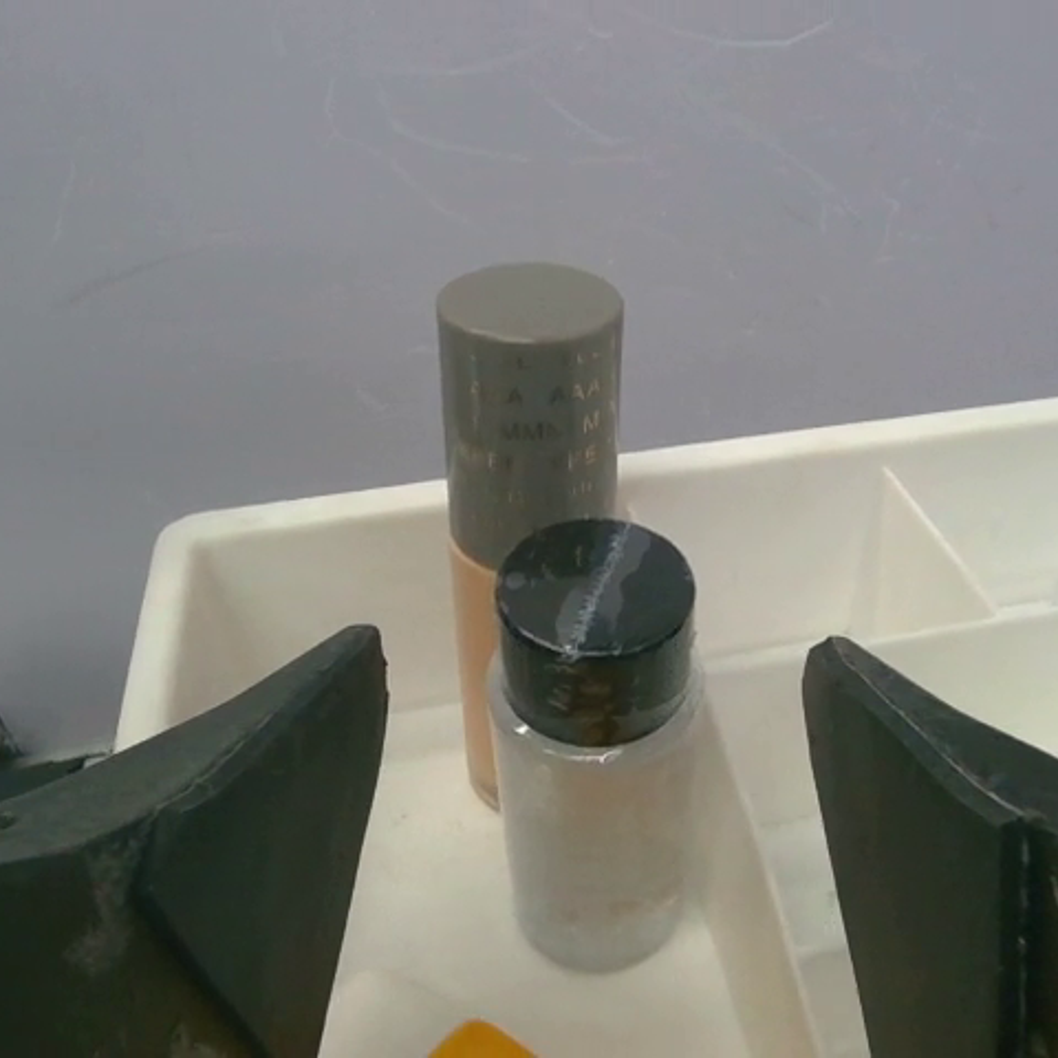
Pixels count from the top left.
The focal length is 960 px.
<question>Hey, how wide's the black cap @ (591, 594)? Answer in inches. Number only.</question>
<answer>1.0</answer>
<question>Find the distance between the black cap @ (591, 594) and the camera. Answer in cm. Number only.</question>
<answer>13.4</answer>
